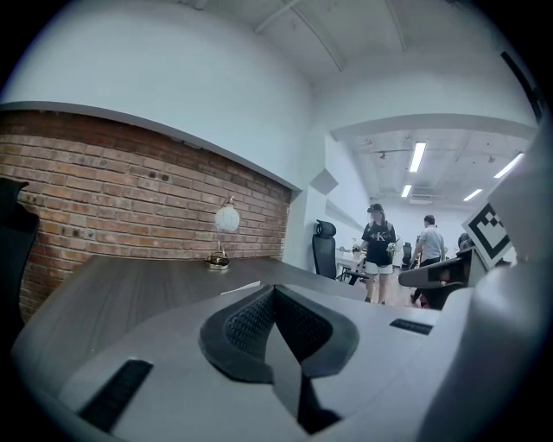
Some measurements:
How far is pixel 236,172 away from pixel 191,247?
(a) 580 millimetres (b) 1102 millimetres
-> (a)
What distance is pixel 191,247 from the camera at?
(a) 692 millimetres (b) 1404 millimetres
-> (a)
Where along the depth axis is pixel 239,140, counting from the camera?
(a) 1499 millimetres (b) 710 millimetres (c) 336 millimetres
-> (b)
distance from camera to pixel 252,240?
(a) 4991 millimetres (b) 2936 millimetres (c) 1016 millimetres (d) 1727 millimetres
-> (c)
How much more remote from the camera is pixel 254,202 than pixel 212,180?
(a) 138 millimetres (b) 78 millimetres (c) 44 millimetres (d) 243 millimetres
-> (d)
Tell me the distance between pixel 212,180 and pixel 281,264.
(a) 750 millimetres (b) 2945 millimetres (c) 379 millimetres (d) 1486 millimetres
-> (a)
